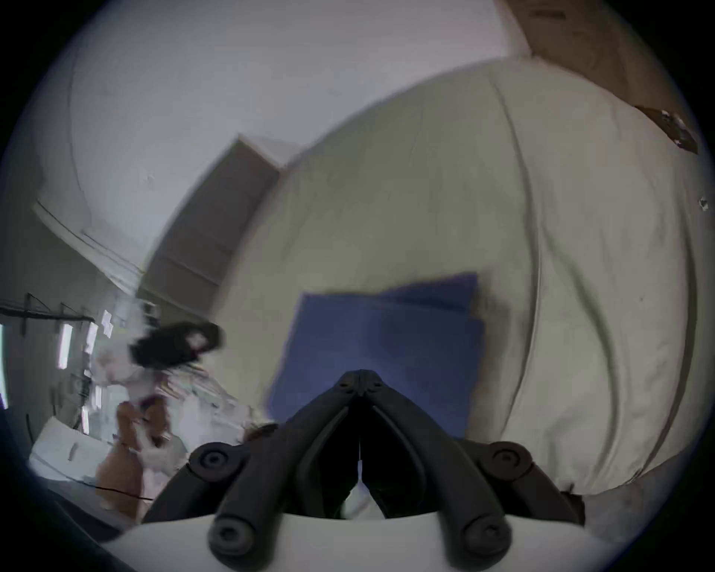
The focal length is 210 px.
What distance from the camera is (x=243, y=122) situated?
2.928 ft

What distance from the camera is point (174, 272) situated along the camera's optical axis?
2.144ft

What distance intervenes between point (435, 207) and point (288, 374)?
0.967ft

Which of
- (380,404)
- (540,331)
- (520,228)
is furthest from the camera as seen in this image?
(520,228)

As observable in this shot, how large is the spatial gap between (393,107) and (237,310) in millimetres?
773

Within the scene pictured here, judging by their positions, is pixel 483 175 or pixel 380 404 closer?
pixel 380 404

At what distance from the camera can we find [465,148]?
0.849ft

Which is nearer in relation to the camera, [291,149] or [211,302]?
[211,302]

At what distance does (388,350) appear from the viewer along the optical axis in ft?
0.654

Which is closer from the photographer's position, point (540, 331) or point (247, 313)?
point (540, 331)

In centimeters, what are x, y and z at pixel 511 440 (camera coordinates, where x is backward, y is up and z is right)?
(-10.5, -11.9, 11.9)

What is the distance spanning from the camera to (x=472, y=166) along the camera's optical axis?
0.780 feet

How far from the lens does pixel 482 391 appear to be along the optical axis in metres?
0.138

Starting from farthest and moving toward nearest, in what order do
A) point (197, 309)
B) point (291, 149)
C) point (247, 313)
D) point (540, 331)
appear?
point (291, 149) → point (197, 309) → point (247, 313) → point (540, 331)

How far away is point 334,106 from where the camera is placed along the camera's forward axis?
0.807m

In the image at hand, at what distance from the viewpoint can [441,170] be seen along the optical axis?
0.886 feet

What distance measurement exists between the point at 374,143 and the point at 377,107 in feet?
1.151

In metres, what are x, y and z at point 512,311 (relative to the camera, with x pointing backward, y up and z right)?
(-0.149, -0.021, 0.132)

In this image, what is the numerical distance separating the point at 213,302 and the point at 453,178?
94.7 centimetres

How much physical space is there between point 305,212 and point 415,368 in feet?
1.427

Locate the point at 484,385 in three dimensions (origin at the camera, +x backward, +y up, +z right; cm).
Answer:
(-13.9, -8.0, 10.3)

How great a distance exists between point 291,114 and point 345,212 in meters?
0.994

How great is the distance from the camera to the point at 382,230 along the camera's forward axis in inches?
11.38
